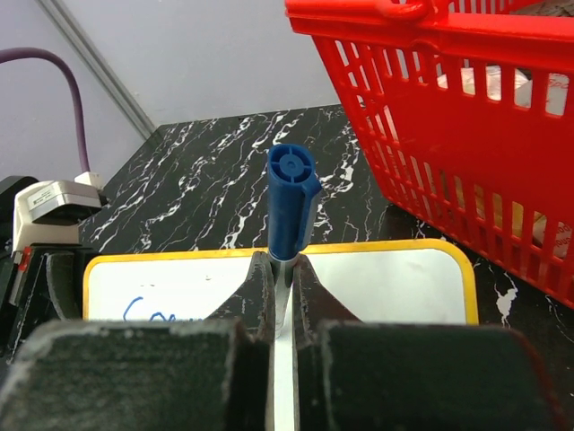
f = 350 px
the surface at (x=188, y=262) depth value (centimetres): 25.6
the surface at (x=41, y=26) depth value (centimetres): 65.0
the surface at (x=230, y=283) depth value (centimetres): 23.9
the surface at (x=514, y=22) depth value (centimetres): 15.1
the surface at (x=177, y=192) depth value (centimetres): 61.2
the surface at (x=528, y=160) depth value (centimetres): 20.1
